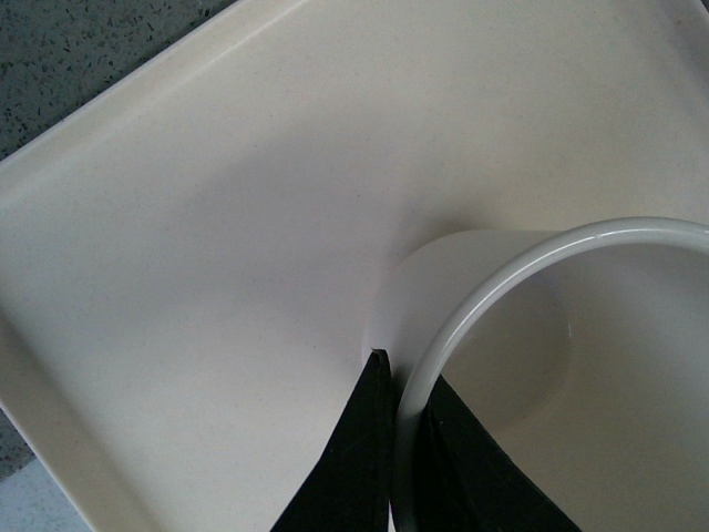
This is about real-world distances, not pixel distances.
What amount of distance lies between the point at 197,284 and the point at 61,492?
9.3cm

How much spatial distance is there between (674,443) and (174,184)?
7.34 inches

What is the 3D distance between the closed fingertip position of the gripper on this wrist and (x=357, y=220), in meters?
0.085

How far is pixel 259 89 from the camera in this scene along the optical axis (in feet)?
0.575

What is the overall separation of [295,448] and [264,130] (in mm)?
125

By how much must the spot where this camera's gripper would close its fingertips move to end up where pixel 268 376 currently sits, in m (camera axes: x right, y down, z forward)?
(-0.042, 0.019, 0.070)

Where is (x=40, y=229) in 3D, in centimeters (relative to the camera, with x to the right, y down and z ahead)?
(-12.1, -1.7, 16.9)

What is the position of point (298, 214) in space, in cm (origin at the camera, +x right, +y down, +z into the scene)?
(-2.2, -2.3, 17.4)

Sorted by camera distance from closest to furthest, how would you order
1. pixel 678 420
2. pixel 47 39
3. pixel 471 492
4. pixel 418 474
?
pixel 471 492 → pixel 418 474 → pixel 678 420 → pixel 47 39

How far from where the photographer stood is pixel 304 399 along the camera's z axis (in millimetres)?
172

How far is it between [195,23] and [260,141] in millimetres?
53

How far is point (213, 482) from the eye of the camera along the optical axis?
169 mm

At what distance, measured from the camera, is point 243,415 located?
17.1cm

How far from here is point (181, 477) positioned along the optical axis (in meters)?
0.168

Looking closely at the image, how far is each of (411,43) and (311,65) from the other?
0.135ft

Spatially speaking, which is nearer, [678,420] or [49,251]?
[678,420]

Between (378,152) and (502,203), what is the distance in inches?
2.11

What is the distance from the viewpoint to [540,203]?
17.7 centimetres

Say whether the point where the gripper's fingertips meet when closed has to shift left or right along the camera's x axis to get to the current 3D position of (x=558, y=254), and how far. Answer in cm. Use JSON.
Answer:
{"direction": "right", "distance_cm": 2.6}

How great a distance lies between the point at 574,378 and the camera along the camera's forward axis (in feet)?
0.532

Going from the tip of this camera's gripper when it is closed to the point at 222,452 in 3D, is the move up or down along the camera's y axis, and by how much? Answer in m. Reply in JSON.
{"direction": "down", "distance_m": 0.048}

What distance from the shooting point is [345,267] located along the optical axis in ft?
0.570

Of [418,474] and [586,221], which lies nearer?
[418,474]

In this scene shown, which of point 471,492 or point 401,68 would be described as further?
point 401,68

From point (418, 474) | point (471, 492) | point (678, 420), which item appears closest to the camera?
point (471, 492)

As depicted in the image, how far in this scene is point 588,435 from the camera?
146 millimetres

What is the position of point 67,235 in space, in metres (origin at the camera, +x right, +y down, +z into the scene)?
(-0.111, -0.014, 0.170)
